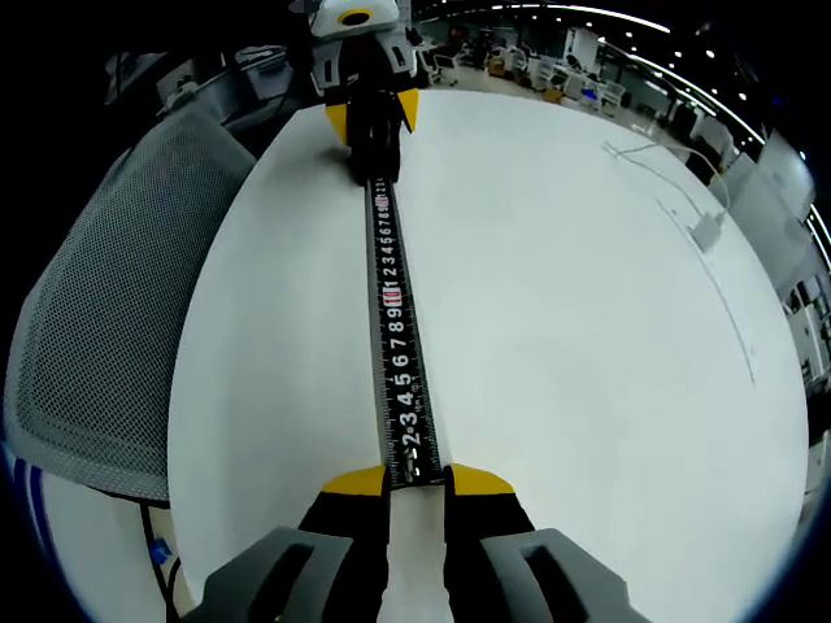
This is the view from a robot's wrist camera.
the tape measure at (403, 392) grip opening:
0.026 m.
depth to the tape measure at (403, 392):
0.137 m.
